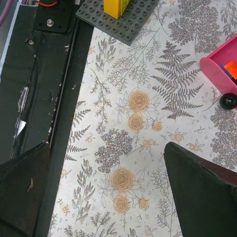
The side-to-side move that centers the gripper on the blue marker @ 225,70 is 21.0 centimeters right.
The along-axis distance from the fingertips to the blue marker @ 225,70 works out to 22.9 centimeters.
